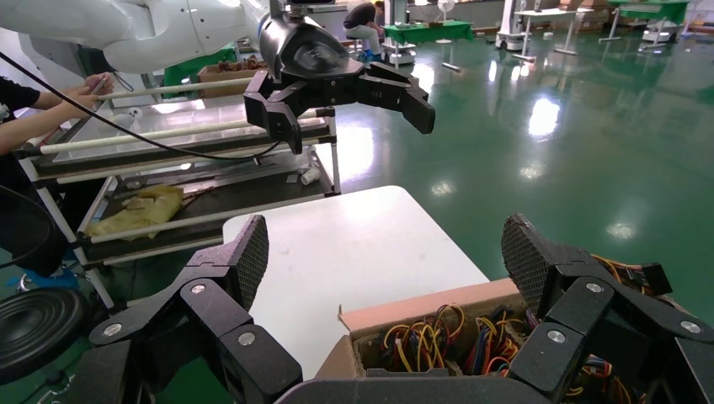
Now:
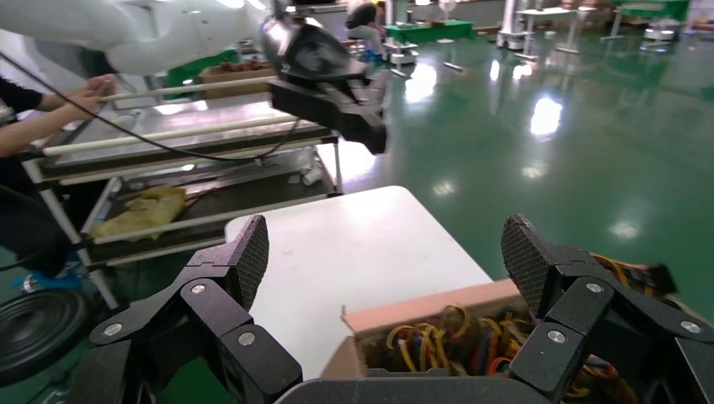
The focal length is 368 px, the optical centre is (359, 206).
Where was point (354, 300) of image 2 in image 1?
[350, 300]
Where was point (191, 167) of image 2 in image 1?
[188, 166]
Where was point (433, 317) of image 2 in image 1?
[429, 317]
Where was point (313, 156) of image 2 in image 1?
[311, 155]
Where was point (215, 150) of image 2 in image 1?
[212, 149]
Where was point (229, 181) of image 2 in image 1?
[227, 180]
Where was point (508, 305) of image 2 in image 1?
[505, 304]
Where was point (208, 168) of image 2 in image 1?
[205, 167]
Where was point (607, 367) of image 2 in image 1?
[602, 366]
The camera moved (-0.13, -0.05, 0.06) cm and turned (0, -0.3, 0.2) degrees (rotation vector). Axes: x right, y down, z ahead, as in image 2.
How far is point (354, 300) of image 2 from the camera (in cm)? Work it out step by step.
Match in image 1: (350, 300)
Lens distortion: small
Corrected for the turn = (350, 300) rotated by (0, 0.3, -0.2) degrees = (352, 300)
Disparity in x = 352 - 354 = -2 px, too small to triangulate
Depth by eye ≈ 81.1 cm
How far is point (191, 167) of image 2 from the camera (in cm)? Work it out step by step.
Match in image 1: (188, 166)
Lens distortion: small
Corrected for the turn = (188, 166) rotated by (0, 0.3, -0.2) degrees = (190, 167)
Disparity in x = 190 - 191 = -1 px, too small to triangulate
Depth by eye ≈ 202.1 cm
